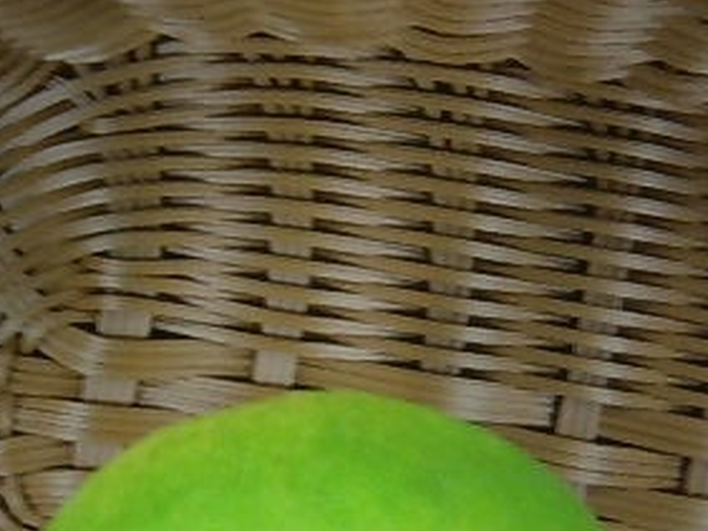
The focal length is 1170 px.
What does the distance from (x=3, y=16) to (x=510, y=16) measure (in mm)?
92

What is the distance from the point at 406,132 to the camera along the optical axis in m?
0.240

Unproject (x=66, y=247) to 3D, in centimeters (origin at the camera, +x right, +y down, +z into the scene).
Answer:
(-5.9, -0.4, 23.6)

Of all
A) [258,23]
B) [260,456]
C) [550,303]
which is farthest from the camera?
[550,303]

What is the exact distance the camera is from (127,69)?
0.229 meters

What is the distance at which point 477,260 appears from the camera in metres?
0.248

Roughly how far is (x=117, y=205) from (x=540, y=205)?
0.087 metres

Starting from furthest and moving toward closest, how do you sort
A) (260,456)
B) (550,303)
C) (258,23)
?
(550,303)
(258,23)
(260,456)

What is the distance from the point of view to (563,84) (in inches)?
9.57

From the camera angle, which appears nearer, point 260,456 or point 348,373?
point 260,456

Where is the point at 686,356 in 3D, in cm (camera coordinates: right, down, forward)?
(7.0, 1.9, 25.5)

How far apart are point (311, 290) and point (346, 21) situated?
0.179ft

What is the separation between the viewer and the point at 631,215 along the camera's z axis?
25.1cm

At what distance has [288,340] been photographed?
0.798ft

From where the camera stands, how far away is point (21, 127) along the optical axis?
232 millimetres

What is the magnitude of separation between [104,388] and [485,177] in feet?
0.296

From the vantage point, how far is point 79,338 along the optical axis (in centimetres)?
23.9

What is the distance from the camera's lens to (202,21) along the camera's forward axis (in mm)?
222

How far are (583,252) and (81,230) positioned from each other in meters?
0.103

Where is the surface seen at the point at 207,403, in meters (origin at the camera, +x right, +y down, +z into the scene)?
(-0.031, 0.029, 0.243)

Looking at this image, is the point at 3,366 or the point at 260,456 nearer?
the point at 260,456

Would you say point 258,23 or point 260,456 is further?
point 258,23

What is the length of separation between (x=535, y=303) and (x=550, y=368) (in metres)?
0.015
